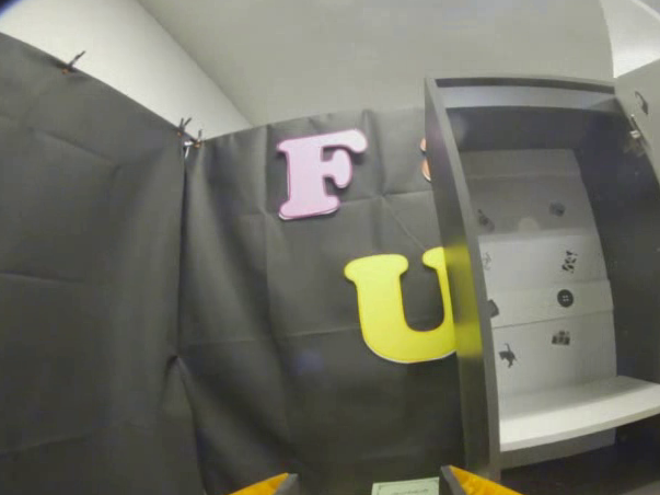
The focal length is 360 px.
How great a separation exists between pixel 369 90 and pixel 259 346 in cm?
237.6

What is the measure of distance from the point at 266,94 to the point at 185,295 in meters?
2.198

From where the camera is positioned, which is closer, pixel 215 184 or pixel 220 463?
pixel 220 463

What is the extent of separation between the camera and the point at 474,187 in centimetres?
78.8

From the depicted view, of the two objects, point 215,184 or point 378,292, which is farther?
point 215,184

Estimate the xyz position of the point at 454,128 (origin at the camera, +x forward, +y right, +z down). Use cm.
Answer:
(63.8, 24.0, -28.1)

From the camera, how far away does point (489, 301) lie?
70.2 cm

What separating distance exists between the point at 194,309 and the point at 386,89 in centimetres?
233.8

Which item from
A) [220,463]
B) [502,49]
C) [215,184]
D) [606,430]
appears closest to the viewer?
[606,430]

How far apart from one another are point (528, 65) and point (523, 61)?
0.190 ft

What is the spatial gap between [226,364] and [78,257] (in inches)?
20.82

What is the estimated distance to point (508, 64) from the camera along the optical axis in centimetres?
196.1

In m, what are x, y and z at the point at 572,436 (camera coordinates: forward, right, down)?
(0.336, 0.344, 0.294)

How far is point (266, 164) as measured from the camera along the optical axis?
1140 millimetres

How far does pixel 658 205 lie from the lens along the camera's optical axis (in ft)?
1.336

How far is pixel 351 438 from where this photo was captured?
0.785m

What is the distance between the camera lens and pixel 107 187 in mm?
834

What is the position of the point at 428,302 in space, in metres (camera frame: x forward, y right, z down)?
(0.858, 0.253, 0.158)

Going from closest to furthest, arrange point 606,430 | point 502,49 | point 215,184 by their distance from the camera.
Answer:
point 606,430 → point 215,184 → point 502,49

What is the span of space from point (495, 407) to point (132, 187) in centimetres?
109.6

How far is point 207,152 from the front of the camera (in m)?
1.231

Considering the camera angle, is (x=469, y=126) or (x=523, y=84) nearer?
(x=523, y=84)

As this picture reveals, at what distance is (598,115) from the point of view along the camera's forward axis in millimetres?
492
